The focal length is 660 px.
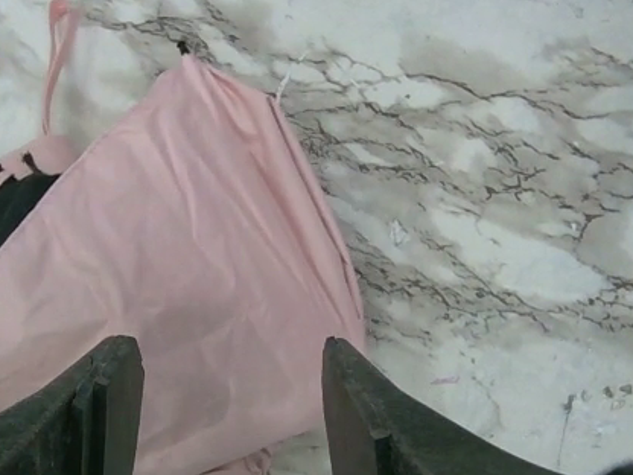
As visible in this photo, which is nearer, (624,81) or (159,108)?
(159,108)

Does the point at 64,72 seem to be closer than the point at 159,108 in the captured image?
No

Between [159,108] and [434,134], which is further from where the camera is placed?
[434,134]

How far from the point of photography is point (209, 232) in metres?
0.202

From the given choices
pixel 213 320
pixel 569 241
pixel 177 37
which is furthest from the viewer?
pixel 177 37

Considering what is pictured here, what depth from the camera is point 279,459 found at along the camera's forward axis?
279 mm

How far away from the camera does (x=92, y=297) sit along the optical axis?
0.612 ft

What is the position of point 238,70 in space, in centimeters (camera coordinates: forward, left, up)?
(30.4, 3.7, 7.6)

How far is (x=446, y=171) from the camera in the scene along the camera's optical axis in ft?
0.964

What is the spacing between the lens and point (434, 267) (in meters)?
0.288

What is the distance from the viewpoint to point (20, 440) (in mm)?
82

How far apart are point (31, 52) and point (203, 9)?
8.6 cm

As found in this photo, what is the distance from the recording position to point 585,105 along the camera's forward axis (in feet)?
0.970

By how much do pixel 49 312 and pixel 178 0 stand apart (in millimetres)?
185

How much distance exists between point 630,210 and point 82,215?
222 mm

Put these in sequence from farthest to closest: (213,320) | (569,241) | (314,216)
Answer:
1. (569,241)
2. (314,216)
3. (213,320)

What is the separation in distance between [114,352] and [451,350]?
18.5 cm

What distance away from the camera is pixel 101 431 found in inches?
4.11

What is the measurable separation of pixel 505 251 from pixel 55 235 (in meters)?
0.185

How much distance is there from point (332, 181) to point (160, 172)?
4.24 inches

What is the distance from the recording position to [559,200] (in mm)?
290

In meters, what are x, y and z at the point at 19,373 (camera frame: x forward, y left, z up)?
(0.176, 0.083, -0.038)

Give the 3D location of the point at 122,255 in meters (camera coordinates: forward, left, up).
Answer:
(0.192, 0.058, -0.005)
